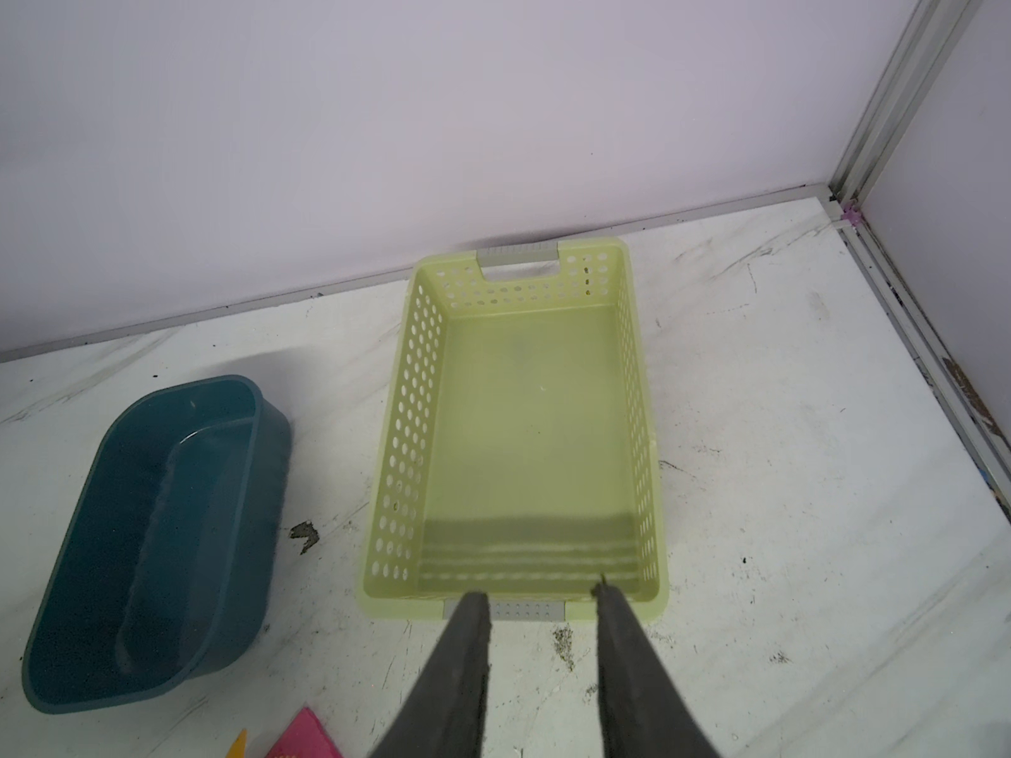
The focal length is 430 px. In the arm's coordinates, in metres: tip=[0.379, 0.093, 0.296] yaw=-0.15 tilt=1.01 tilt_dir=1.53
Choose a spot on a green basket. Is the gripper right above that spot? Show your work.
Green basket: pixel (409, 427)
Spot straight below the gripper: (596, 629)
Error right in the image: about -0.149 m
Error up in the image: about 0.147 m
Image right, in the arm's axes = (cos(yaw), sin(yaw)) = (cos(-0.15), sin(-0.15)) = (0.989, -0.149)
Image up, in the arm's axes = (-sin(yaw), cos(yaw)) = (0.149, 0.989)
Move = error right * image right + error up * image up = -0.149 * (0.989, -0.149) + 0.147 * (0.149, 0.989) = (-0.125, 0.168) m
Target = tip + move = (0.379, 0.093) + (-0.125, 0.168) = (0.254, 0.261) m
Distance to move = sqrt((-0.125)^2 + 0.168^2) = 0.209 m
Lined up (within 0.02 m)? 0.209 >= 0.02, so no
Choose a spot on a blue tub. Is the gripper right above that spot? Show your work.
Blue tub: pixel (251, 393)
Spot straight below the gripper: (596, 629)
Error right in the image: about -0.315 m
Error up in the image: about 0.191 m
Image right, in the arm's axes = (cos(yaw), sin(yaw)) = (cos(-0.15), sin(-0.15)) = (0.989, -0.149)
Image up, in the arm's axes = (-sin(yaw), cos(yaw)) = (0.149, 0.989)
Move = error right * image right + error up * image up = -0.315 * (0.989, -0.149) + 0.191 * (0.149, 0.989) = (-0.283, 0.236) m
Target = tip + move = (0.379, 0.093) + (-0.283, 0.236) = (0.096, 0.329) m
Distance to move = sqrt((-0.283)^2 + 0.236^2) = 0.368 m
Lined up (within 0.02 m)? 0.368 >= 0.02, so no
